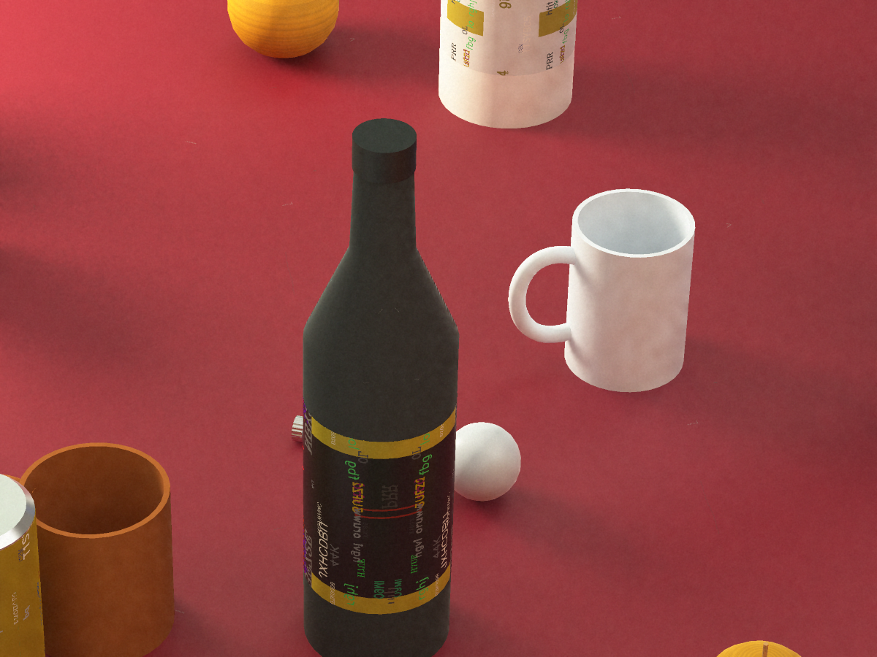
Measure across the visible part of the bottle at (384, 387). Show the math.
True size ≈ 7.5 cm
Edge pixels: (303, 387), (457, 388)
Size in the image = √((457 − 303)² + (388 − 387)²) = 154 px
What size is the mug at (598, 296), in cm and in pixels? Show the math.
True size ≈ 11.2 cm
Edge pixels: (591, 384), (608, 190)
Size in the image = √((608 − 591)² + (384 − 190)²) = 195 px
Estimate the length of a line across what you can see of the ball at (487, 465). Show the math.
True size ≈ 4.2 cm
Edge pixels: (486, 500), (489, 423)
Size in the image = √((489 − 486)² + (500 − 423)²) = 77 px
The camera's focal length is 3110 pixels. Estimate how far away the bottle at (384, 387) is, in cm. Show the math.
Depth = focal length × true size ÷ size in the image = 3110 × 7.5 ÷ 154 = 151.5 cm
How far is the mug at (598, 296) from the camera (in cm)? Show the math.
Depth = focal length × true size ÷ size in the image = 3110 × 11.2 ÷ 195 = 178.6 cm
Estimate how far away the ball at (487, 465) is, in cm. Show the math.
Depth = focal length × true size ÷ size in the image = 3110 × 4.2 ÷ 77 = 169.6 cm
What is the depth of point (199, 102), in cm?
203.0
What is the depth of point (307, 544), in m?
1.570
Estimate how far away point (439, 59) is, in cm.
203.5
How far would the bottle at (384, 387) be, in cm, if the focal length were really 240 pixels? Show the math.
Depth = focal length × true size ÷ size in the image = 240 × 7.5 ÷ 154 = 11.7 cm
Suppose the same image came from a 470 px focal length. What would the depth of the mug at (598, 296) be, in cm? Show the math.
Depth = focal length × true size ÷ size in the image = 470 × 11.2 ÷ 195 = 27.0 cm
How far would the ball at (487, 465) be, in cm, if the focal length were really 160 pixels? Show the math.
Depth = focal length × true size ÷ size in the image = 160 × 4.2 ÷ 77 = 8.7 cm
